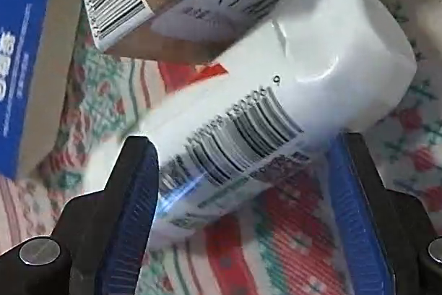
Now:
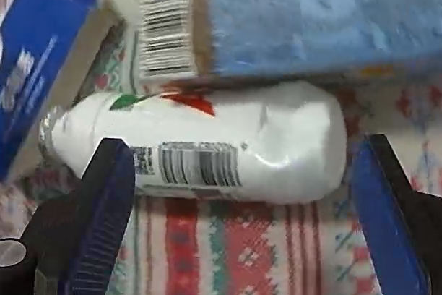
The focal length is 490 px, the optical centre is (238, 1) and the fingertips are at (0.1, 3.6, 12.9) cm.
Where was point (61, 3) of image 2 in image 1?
out of view
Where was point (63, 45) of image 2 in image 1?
[38, 12]
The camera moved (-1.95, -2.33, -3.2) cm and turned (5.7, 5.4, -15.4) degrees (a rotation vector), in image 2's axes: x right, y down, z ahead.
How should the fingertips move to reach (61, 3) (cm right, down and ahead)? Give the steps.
Match in image 1: out of view, so can't triangulate
Estimated depth ≈ 20.9 cm
Right of the camera ≈ -7.9 cm
Down from the camera ≈ 0.1 cm
Offset = (right, down, depth) − fingertips = (-7.9, 0.1, 20.9) − (0.1, 3.6, 12.9) = (-8.0, -3.5, 8.0) cm
Between the fingers? no
